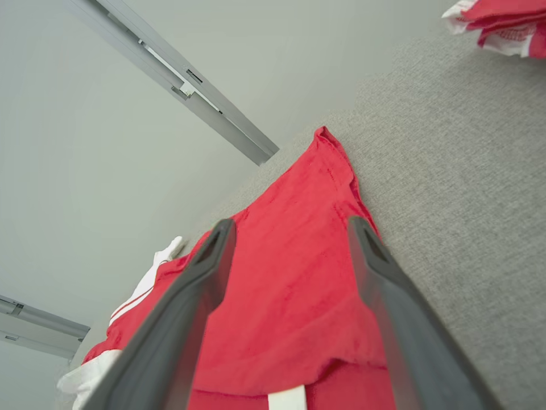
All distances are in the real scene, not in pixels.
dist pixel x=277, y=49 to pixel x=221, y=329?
about 21.0 inches
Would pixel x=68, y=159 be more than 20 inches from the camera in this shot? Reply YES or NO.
YES
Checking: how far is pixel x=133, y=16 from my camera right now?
about 20.3 inches
